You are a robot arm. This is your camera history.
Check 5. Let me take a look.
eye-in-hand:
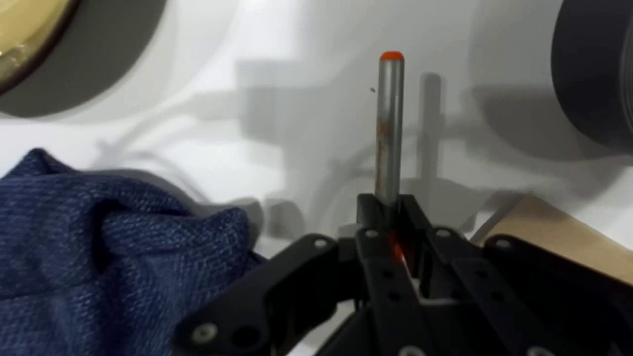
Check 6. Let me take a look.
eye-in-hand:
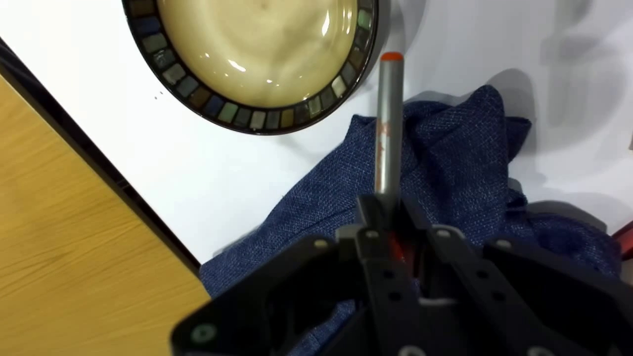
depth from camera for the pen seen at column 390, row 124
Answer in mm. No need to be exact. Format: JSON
{"answer_mm": 151}
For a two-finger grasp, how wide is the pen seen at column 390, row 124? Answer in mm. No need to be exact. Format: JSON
{"answer_mm": 11}
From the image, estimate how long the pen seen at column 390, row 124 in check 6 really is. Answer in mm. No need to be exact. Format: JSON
{"answer_mm": 65}
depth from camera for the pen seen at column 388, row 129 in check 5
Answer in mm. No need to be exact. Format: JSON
{"answer_mm": 153}
